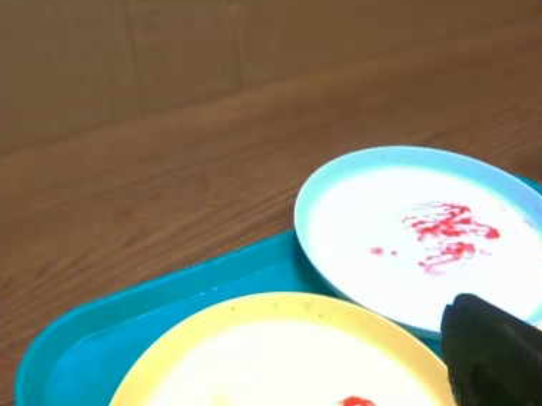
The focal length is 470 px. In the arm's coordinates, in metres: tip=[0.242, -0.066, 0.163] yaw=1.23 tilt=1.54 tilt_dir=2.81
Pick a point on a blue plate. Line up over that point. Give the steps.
Blue plate: pixel (432, 235)
Where the gripper would land: below the picture
Gap right in the picture ≈ 0.145 m
Gap up in the picture ≈ 0.207 m
Picture right, in the arm's axes = (cos(yaw), sin(yaw)) = (cos(1.23), sin(1.23)) = (0.334, 0.942)
Picture up, in the arm's axes = (-sin(yaw), cos(yaw)) = (-0.942, 0.334)
Move = gap right × picture right + gap up × picture up = 0.145 × (0.334, 0.942) + 0.207 × (-0.942, 0.334) = (-0.147, 0.206) m
Target = tip + move = (0.242, -0.066) + (-0.147, 0.206) = (0.095, 0.140) m
Length of the move = √((-0.147)² + 0.206²) = 0.253 m
Lined up already (within 0.02 m)? 0.253 ≥ 0.02, so no
